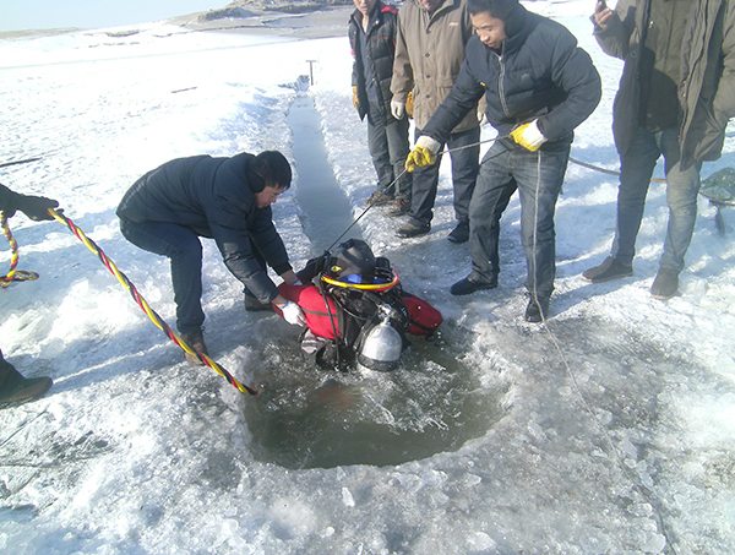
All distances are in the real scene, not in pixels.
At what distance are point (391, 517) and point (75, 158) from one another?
8.04 meters

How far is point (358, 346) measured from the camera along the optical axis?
2.96 m

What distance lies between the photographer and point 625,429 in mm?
2467

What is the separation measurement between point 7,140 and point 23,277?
24.8ft

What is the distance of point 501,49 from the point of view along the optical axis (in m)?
2.82

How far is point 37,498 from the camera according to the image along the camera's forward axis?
2.22 meters

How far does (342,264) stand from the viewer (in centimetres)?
317

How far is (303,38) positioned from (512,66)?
40.6 m

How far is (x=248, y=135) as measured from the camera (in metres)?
9.22

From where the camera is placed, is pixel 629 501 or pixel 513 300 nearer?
pixel 629 501

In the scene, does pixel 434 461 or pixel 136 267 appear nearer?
pixel 434 461

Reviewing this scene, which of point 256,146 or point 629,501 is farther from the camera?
point 256,146

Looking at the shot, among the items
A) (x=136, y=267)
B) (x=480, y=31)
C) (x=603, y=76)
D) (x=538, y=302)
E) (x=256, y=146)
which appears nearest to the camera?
(x=480, y=31)

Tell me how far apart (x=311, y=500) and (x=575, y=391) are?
1703 millimetres

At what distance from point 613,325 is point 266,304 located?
8.88 feet

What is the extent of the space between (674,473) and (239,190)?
2.84m

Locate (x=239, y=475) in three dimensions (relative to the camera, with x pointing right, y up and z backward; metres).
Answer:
(-0.66, -1.03, -2.29)

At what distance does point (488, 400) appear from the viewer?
2836mm

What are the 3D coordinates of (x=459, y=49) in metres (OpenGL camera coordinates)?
(0.82, 2.02, -3.92)

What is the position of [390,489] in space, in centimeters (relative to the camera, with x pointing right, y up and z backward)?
(11, -104, -218)

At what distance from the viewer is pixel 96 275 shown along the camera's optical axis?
3.99 metres

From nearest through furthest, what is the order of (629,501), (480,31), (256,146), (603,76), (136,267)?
(629,501) → (480,31) → (136,267) → (256,146) → (603,76)

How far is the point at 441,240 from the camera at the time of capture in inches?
189
